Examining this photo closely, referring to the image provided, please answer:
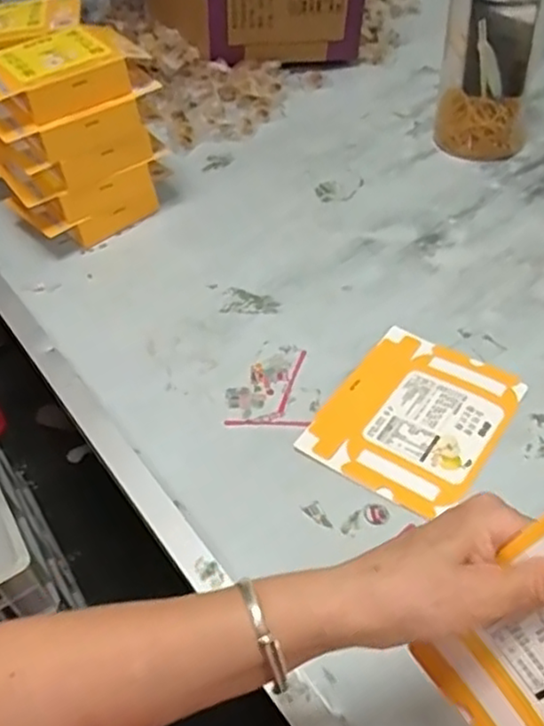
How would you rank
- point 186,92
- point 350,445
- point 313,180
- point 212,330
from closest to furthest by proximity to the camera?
1. point 350,445
2. point 212,330
3. point 313,180
4. point 186,92

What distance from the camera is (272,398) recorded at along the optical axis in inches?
23.90

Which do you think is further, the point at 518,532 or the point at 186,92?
the point at 186,92

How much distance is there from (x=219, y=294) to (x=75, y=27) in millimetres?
327

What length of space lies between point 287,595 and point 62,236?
563mm

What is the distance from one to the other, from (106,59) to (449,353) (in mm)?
442

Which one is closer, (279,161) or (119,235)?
(119,235)

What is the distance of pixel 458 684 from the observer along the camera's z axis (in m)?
0.338

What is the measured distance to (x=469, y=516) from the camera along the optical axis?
1.026 feet

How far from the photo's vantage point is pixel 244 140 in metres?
0.906

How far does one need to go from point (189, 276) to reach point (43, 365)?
176mm

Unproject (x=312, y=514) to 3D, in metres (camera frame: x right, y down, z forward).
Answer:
(0.032, 0.118, 0.526)

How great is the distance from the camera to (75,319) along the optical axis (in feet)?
2.297

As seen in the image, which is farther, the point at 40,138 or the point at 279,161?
the point at 279,161

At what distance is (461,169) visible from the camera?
831 millimetres

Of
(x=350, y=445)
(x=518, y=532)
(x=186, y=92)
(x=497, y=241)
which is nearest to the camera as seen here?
(x=518, y=532)

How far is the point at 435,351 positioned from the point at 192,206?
356 millimetres

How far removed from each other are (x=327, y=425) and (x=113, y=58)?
42.4 centimetres

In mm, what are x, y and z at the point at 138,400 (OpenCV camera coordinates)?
(-120, 34, 615)

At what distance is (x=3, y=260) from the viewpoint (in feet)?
2.499

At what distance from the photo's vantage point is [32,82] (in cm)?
66.2

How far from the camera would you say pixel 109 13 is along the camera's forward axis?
40.82 inches

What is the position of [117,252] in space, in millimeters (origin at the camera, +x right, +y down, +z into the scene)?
(-172, -123, 769)
